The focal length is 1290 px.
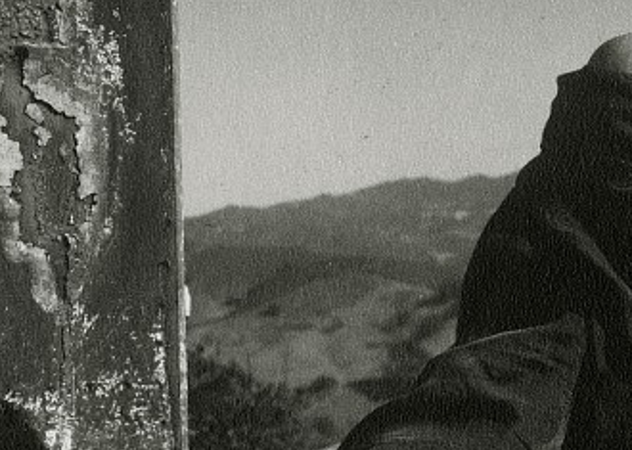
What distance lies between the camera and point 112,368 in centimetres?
320

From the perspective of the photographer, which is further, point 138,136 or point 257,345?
point 257,345

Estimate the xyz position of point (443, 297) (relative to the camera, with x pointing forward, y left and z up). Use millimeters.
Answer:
(13839, -1369, -782)

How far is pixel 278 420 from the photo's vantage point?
13.3m

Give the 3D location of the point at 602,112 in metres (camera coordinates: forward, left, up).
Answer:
(1.08, -0.24, 0.10)

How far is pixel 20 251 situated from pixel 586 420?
7.45ft

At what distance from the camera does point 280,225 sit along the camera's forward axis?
1353 centimetres

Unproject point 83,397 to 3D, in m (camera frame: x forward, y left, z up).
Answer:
(3.16, 0.56, -0.42)

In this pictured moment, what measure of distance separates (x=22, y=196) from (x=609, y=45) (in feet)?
7.25

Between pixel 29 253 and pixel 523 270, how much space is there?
223cm

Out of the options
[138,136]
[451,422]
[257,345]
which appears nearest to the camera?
[451,422]

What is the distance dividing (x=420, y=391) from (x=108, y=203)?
2292mm

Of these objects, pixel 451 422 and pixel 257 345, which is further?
pixel 257 345

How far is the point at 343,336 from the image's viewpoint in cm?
1373

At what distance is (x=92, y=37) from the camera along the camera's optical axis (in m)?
3.24

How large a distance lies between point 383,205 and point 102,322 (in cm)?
1021

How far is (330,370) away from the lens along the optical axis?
13569 millimetres

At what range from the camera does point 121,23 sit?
3.29 m

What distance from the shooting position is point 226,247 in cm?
1379

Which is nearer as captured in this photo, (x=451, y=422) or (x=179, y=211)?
(x=451, y=422)

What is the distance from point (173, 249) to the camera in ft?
10.9

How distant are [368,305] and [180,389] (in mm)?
10488

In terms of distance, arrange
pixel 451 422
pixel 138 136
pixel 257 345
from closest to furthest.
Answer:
1. pixel 451 422
2. pixel 138 136
3. pixel 257 345
